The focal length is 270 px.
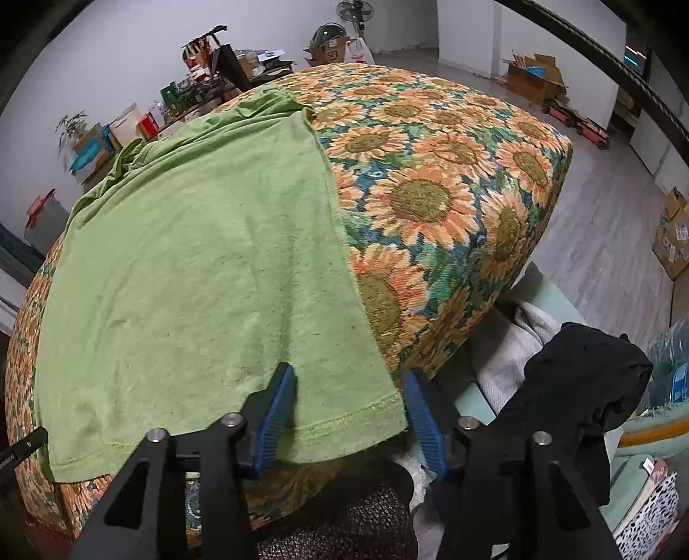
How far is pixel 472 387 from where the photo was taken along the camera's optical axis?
376mm

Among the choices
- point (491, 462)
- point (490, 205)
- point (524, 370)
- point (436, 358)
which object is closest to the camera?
point (491, 462)

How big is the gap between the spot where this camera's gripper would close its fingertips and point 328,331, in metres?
0.022

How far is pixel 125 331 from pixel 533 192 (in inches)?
14.07

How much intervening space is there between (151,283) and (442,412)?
198 mm

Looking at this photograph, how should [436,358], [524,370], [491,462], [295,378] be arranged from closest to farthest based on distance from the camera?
[491,462], [295,378], [436,358], [524,370]

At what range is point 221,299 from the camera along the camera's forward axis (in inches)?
5.68

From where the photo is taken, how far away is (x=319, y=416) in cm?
11.1

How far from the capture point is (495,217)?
0.549ft

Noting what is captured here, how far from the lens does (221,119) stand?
0.267m

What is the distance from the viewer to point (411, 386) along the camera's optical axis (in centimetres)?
10.2

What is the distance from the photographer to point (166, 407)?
0.374 ft

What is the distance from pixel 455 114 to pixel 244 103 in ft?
0.899

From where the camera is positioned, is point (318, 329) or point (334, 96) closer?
point (318, 329)

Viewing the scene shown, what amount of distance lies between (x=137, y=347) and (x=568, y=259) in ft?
4.274

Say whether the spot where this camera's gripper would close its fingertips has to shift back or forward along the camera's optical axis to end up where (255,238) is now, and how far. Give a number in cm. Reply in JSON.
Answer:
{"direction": "forward", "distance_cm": 3.4}

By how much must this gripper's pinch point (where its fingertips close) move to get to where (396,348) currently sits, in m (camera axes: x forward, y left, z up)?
(0.013, -0.027, 0.009)

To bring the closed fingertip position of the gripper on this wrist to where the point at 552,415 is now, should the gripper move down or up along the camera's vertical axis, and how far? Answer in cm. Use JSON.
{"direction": "down", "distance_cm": 12.0}

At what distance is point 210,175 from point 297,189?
4.48 inches

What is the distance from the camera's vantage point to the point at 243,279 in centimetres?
15.0

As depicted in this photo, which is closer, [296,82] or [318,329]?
[318,329]

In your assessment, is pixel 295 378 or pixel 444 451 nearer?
pixel 444 451

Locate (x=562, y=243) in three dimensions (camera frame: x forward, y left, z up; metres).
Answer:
(0.857, -0.961, 0.241)

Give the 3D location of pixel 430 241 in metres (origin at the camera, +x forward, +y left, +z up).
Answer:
(0.154, -0.052, 0.035)

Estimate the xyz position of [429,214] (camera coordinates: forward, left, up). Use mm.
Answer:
(162, -55, 55)

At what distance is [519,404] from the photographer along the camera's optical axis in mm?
297

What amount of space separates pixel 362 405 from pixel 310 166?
0.176 meters
